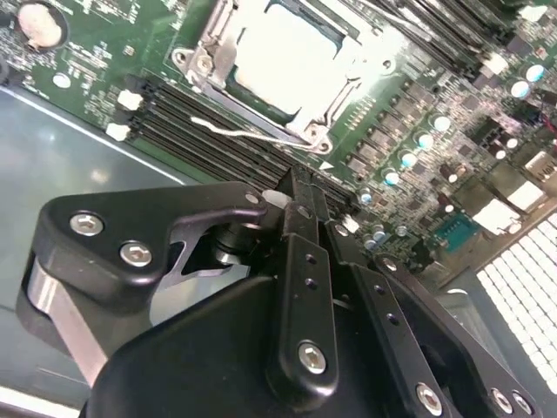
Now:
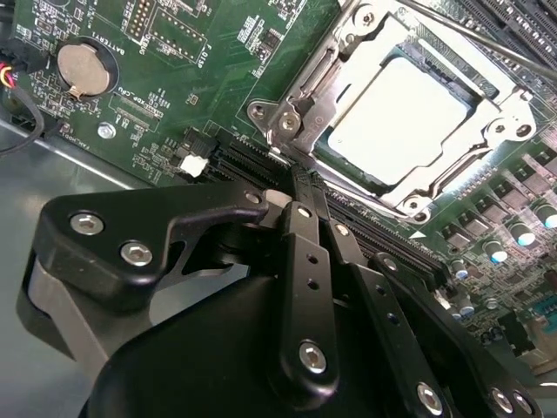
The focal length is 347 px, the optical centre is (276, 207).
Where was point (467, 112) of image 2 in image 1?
[337, 49]
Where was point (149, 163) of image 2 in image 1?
[98, 109]
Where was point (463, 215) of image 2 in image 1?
[358, 144]
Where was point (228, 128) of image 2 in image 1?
[159, 74]
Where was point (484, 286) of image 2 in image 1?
[392, 214]
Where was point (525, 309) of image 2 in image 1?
[431, 236]
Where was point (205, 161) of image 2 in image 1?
[139, 97]
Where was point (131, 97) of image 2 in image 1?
[80, 51]
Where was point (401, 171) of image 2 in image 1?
[298, 102]
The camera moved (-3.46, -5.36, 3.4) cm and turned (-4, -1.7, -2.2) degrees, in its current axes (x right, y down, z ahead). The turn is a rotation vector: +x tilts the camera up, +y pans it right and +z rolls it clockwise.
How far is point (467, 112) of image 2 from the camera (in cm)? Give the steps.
Match in image 1: (337, 49)
Lens distortion: small
With the camera's turn undone = (337, 49) rotated by (4, 1.7, 2.2) degrees = (357, 20)
Shift in x = 357 − 467 = -110 px
Pixels from centre = 357 − 276 = 81 px
Depth = (focal length × move right − pixels from centre × move ahead) ÷ shift = (347 × (-3.46) − 81 × 3.4) ÷ (-110) = (-1200.62 − 275.4) ÷ (-110) = -1476.02 ÷ (-110) = 13.4 cm
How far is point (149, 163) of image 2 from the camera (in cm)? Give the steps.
Match in image 1: (98, 109)
Lens distortion: small
With the camera's turn undone = (98, 109) rotated by (4, 1.7, 2.2) degrees = (111, 77)
Shift in y = 77 − 163 = -86 px
Pixels from centre = 77 − 207 = -130 px
Depth = (focal length × move down − pixels from centre × move ahead) ÷ shift = (347 × (-5.36) − (-130) × 3.4) ÷ (-86) = (-1859.92 − (-442)) ÷ (-86) = -1417.92 ÷ (-86) = 16.5 cm
